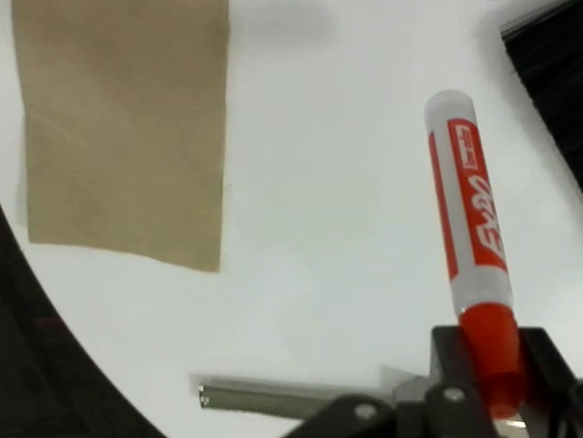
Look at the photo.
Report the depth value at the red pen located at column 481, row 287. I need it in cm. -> 16.7 cm
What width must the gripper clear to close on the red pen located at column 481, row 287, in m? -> 0.017 m
